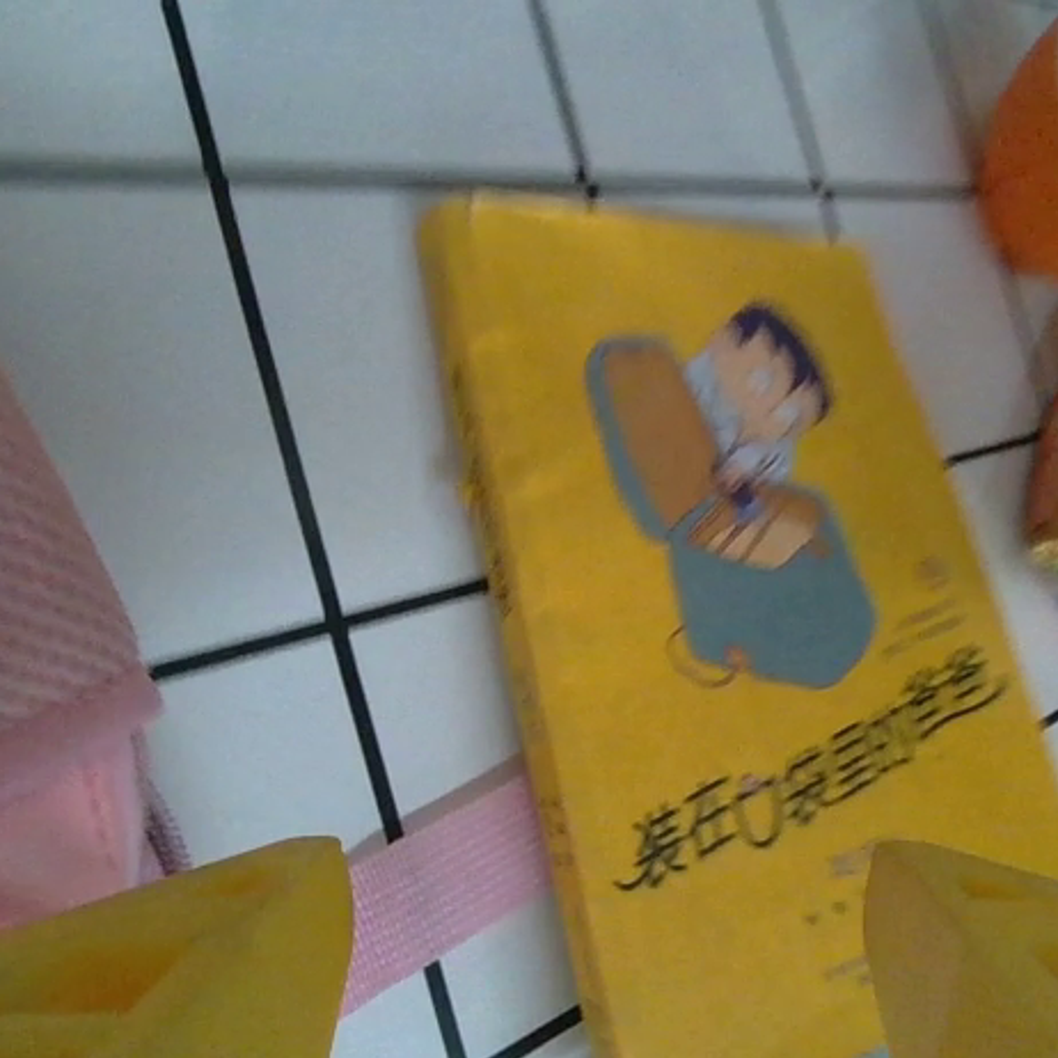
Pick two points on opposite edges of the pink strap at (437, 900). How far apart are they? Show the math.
True size ≈ 2.6 cm
Edge pixels: (401, 839), (462, 941)
Size in the image = √((462 − 401)² + (941 − 839)²) = 119 px
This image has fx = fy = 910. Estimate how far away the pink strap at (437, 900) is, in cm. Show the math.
Depth = focal length × true size / size in the image = 910 × 2.6 / 119 = 19.9 cm
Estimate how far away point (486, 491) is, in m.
0.201
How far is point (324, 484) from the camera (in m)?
0.195
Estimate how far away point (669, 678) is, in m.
0.206
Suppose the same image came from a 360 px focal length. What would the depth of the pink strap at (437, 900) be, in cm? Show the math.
Depth = focal length × true size / size in the image = 360 × 2.6 / 119 = 7.9 cm
